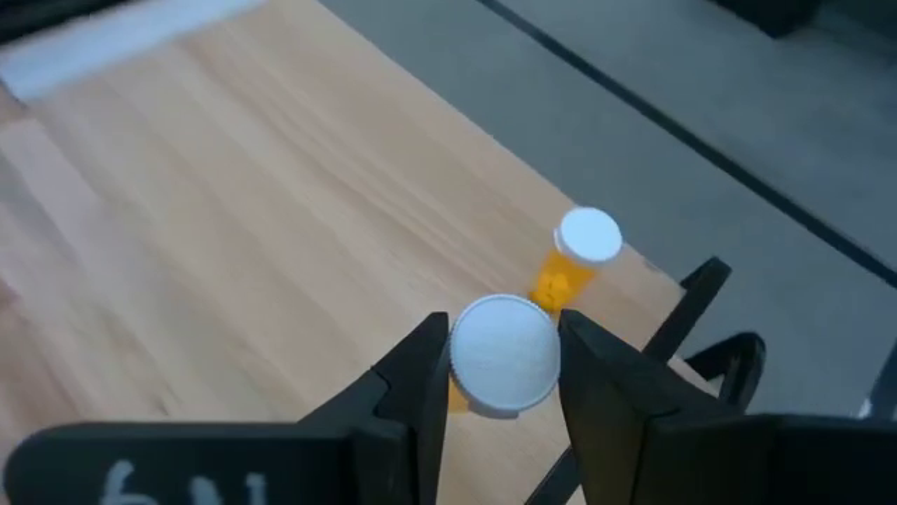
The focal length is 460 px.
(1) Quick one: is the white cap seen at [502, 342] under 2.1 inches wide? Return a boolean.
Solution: true
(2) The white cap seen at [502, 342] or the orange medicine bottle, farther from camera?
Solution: the orange medicine bottle
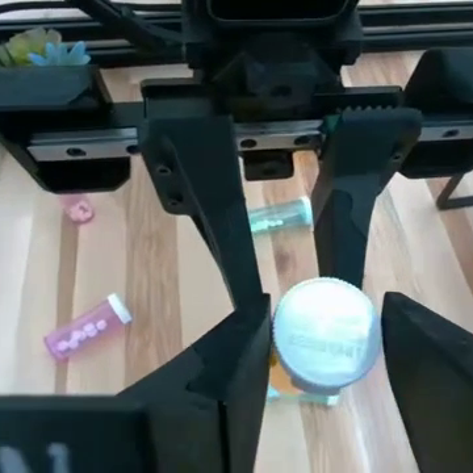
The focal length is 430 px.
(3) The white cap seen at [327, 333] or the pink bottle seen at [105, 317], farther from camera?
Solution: the pink bottle
